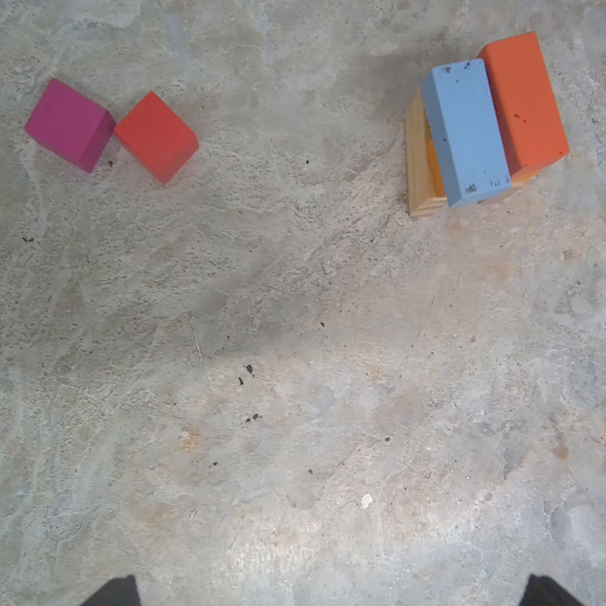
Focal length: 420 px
Would light from a torch held at the blue block at (x=457, y=94) have to travel left or right across the picture to reach the magenta block at (x=71, y=126)? left
One statement says the orange block at (x=519, y=79) is right of the image centre; another says it is left. Which should be accepted, the first or the second? the first
Once the picture is given a quarter turn to the left, is the blue block at (x=457, y=94) positioned higher or lower than the printed block at (x=154, y=134)? higher
In this photo, which way should my eyes move to go from the printed block at (x=154, y=134) to the orange block at (x=519, y=79), left or right? right
